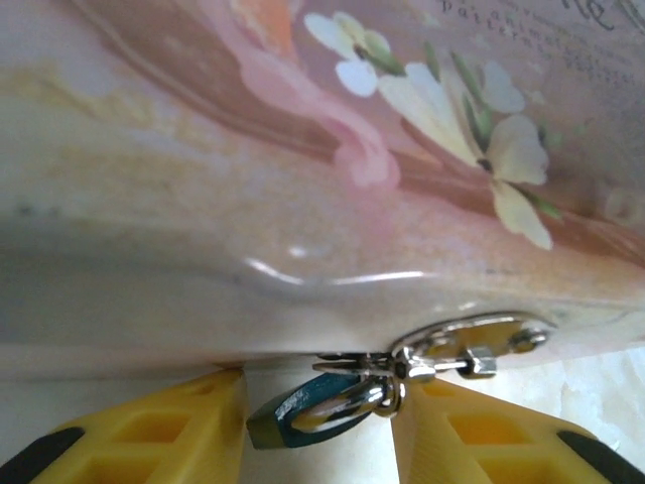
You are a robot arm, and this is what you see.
(1) Looking at this frame, how far are the fingertips from the tiny blue padlock @ 269,426? A rough figure will do. Answer in a sentence.
Solution: The straight-line distance between the gripper tips and the tiny blue padlock @ 269,426 is 16 mm.
